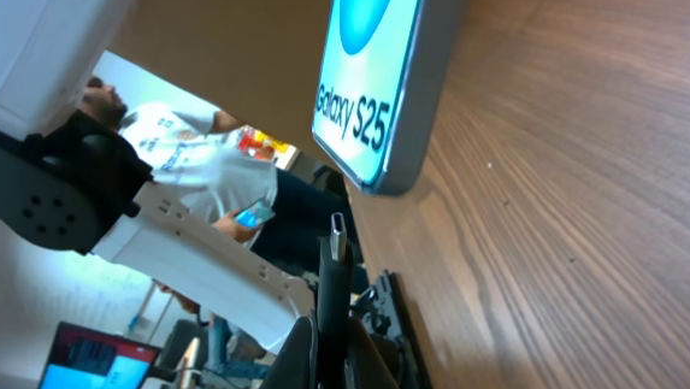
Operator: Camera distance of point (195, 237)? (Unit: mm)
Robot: That's 323 millimetres.
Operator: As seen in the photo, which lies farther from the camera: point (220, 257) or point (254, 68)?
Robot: That would be point (254, 68).
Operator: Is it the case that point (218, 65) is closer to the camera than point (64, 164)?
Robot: No.
